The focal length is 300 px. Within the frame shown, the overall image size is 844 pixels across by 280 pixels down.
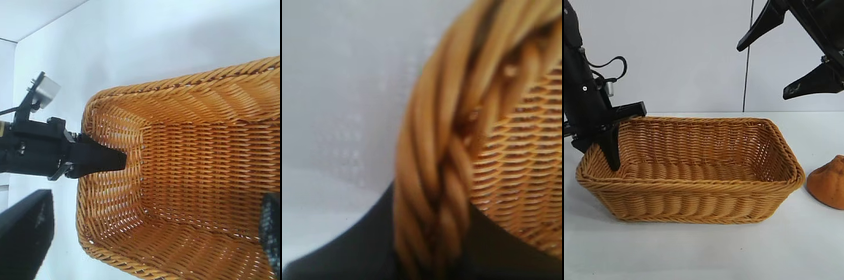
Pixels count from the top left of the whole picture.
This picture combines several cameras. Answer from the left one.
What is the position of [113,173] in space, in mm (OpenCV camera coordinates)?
(-32, 39, 361)

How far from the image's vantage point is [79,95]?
1.691ft

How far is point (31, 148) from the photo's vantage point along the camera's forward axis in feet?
0.94

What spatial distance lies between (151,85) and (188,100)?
0.126 ft

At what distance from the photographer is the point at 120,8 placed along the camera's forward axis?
458 millimetres

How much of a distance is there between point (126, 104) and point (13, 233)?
0.25m

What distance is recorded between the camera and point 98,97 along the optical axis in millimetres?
337

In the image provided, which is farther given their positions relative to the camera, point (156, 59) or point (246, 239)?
point (156, 59)

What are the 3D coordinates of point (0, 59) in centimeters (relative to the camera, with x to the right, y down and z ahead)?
(-32.4, -18.9, 72.0)

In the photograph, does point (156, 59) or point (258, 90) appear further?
point (156, 59)

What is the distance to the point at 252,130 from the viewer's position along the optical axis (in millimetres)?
292

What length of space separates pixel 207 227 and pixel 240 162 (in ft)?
0.26

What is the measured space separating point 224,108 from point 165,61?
0.14 meters

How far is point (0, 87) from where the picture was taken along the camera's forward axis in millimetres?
726

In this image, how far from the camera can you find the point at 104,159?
1.078ft

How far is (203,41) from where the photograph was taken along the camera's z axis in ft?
1.14
